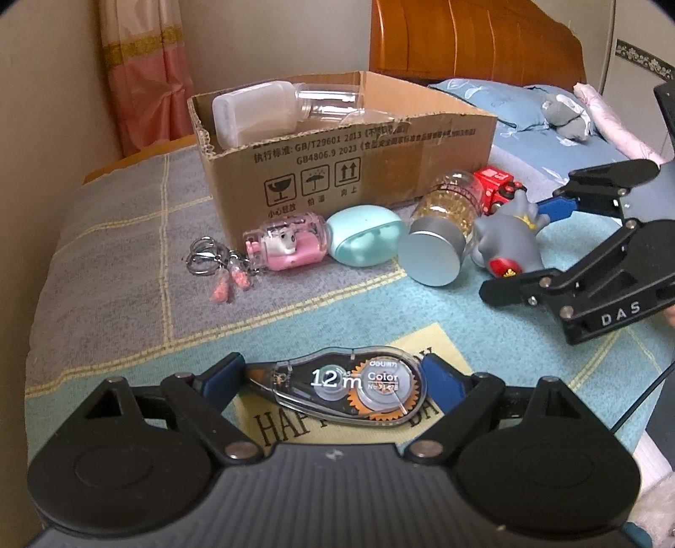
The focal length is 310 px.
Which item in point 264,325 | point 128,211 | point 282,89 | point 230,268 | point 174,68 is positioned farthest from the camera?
point 174,68

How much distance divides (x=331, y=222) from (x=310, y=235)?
21mm

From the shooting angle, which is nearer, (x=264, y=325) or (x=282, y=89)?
(x=264, y=325)

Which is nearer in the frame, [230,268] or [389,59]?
[230,268]

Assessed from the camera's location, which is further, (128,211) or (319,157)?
(128,211)

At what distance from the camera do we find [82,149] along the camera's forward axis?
0.421 m

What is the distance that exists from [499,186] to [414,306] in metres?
0.148

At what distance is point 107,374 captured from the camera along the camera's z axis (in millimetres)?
145

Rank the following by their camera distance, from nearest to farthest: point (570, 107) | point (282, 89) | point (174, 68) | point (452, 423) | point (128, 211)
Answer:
1. point (452, 423)
2. point (128, 211)
3. point (282, 89)
4. point (174, 68)
5. point (570, 107)

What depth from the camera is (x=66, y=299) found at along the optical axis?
0.582 feet

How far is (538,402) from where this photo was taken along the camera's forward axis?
73 millimetres

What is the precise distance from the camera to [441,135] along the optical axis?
0.218 metres

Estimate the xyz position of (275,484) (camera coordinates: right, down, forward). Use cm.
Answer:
(-1.1, 3.6, 4.7)

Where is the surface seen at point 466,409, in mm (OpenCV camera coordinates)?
(36, 35, 76)

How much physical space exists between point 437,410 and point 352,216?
0.133 metres

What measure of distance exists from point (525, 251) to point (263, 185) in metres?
0.165

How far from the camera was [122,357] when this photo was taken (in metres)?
0.154

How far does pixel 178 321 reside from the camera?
0.174 meters

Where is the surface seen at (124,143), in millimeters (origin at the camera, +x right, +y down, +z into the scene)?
(-601, -401, 687)

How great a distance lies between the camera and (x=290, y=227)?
192 mm

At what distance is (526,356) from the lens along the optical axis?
159 millimetres

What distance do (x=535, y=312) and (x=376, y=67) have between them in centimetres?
114.1

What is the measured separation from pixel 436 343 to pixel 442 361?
0.130 ft
